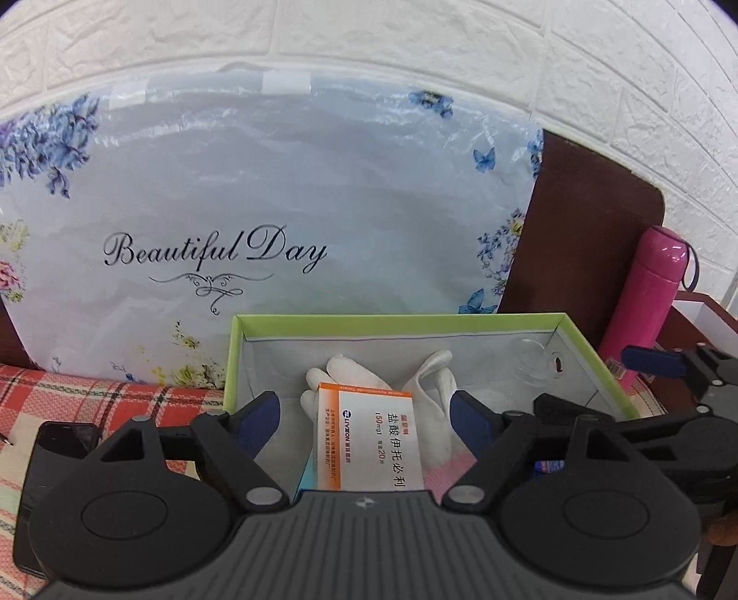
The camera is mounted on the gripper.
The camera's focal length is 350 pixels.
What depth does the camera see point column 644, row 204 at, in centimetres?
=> The camera is 25.0 cm from point column 644, row 204.
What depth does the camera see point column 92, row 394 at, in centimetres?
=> The camera is 24.0 cm from point column 92, row 394.
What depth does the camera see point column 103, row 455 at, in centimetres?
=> The camera is 6.3 cm from point column 103, row 455.
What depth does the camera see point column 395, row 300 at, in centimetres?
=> The camera is 26.5 cm from point column 395, row 300.
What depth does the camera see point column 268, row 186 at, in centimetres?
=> The camera is 20.1 cm from point column 268, row 186.
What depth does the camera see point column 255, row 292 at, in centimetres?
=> The camera is 24.3 cm from point column 255, row 292.
